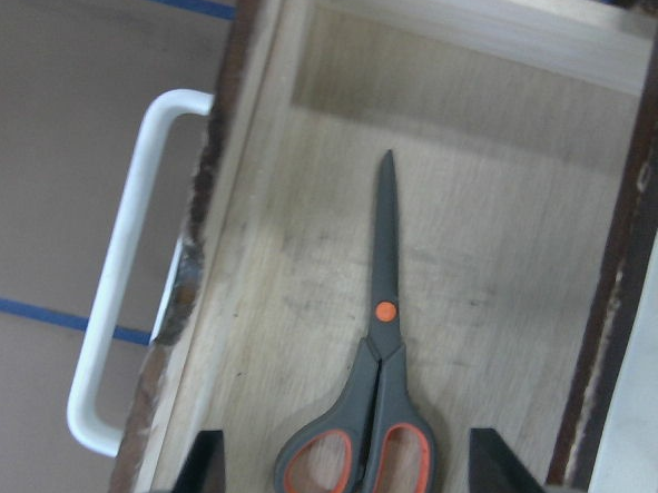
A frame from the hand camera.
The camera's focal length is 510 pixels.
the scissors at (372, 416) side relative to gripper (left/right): right
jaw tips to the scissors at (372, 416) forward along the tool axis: 3.7 inches
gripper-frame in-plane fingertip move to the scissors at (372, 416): right 0.8 inches, down 1.1 inches
